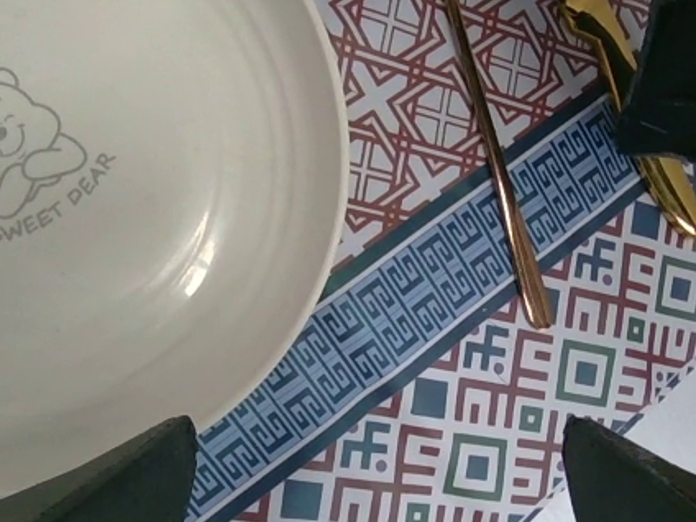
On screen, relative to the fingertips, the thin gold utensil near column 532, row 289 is higher.
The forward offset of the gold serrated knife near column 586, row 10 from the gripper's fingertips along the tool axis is 18.8 centimeters.
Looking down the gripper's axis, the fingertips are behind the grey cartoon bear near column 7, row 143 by 9.1 centimeters.
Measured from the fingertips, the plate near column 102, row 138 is 13.4 centimeters away.
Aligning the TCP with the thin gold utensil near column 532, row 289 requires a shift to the right.
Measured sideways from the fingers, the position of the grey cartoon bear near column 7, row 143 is 11.3 centimeters left.
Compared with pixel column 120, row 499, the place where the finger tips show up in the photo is higher.
